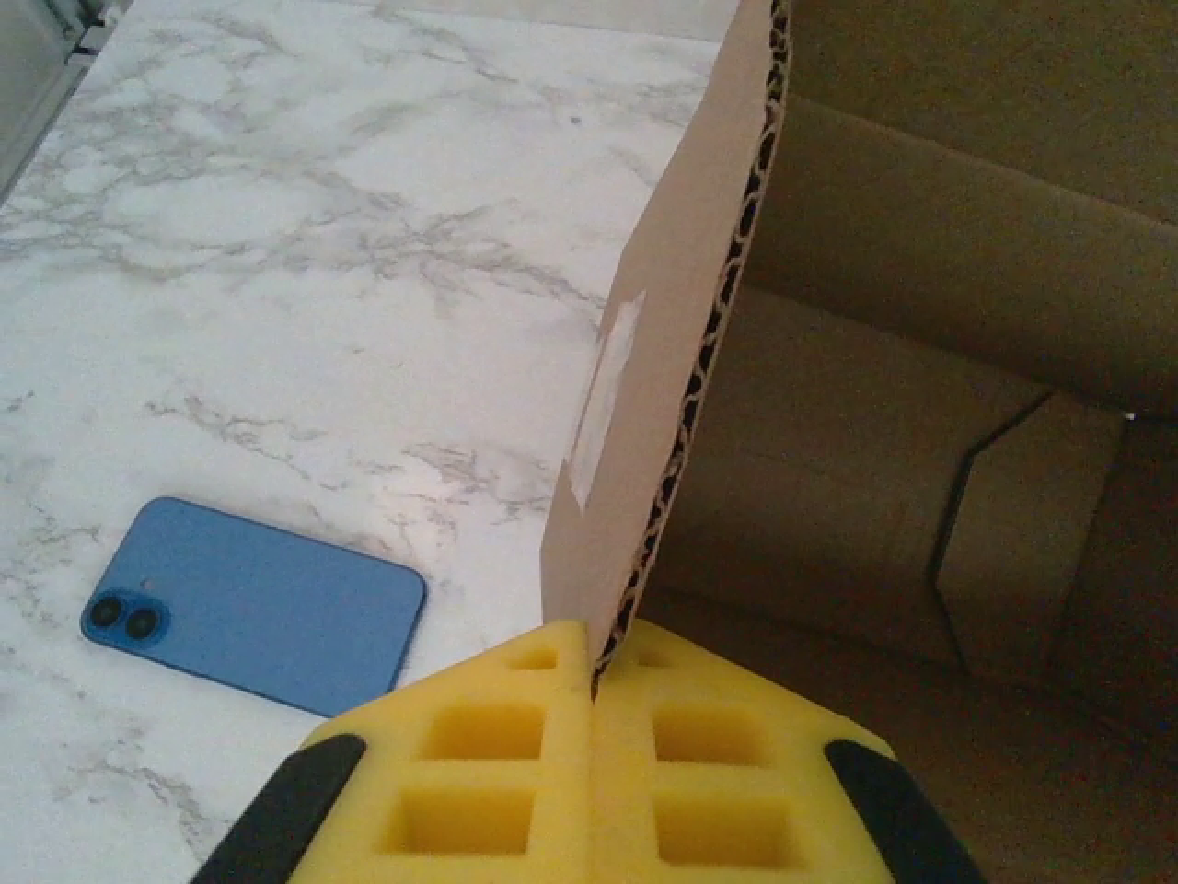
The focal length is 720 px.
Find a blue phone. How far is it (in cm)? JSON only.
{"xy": [280, 616], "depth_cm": 32.4}
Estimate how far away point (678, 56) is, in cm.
48.6
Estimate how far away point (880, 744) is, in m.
0.06
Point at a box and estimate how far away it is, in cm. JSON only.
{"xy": [980, 415], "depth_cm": 27.6}
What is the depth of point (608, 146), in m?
0.45
